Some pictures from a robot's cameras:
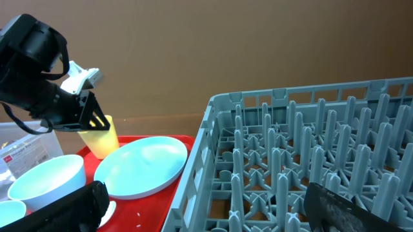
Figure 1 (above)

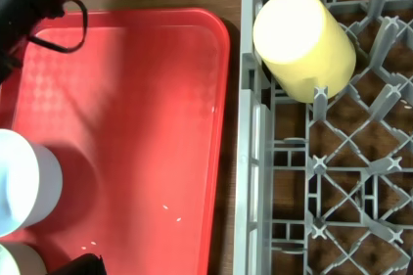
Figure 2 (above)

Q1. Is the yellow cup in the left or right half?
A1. right

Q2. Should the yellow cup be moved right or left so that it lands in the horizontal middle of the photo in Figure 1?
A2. right

